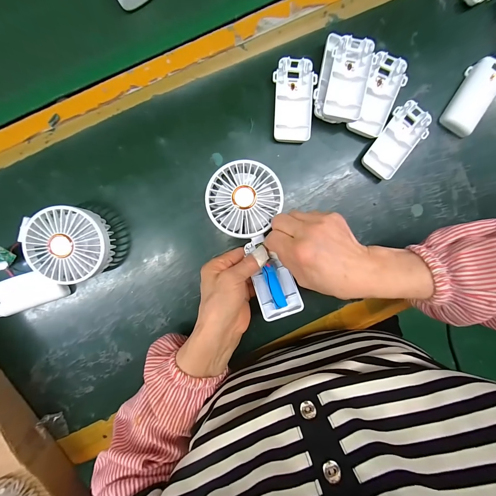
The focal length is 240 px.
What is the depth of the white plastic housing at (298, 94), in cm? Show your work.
Endpoints: (294, 58), (294, 143)
Physical span ≈ 10.5 cm
Span in pixels = 143 - 58 = 85 px
Distance = focal length · physical span / span in pixels = 240 · 10.5 / 85 = 29.6 cm
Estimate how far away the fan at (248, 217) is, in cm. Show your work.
Endpoints: (231, 161), (283, 317)
Physical span ≈ 18.8 cm
Span in pixels = √((283 - 231)² + (317 - 161)²) = 164 px
Distance = focal length · physical span / span in pixels = 240 · 18.8 / 164 = 27.5 cm
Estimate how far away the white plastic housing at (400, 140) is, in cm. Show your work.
Endpoints: (422, 109), (370, 172)
Physical span ≈ 10.5 cm
Span in pixels = √((422 - 370)² + (172 - 109)²) = 82 px
Distance = focal length · physical span / span in pixels = 240 · 10.5 / 82 = 30.7 cm
